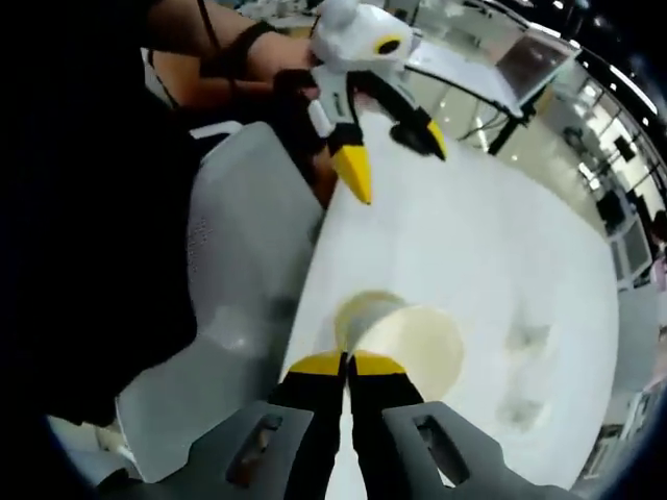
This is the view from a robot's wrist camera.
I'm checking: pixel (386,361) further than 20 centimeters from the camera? Nope.
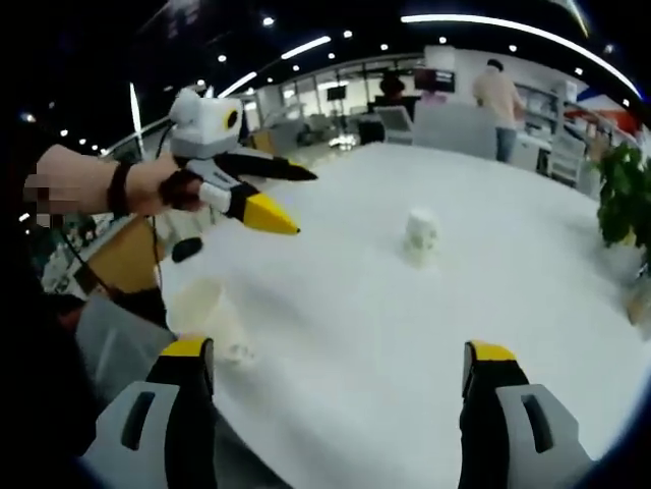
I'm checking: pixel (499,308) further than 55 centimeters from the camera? Nope.
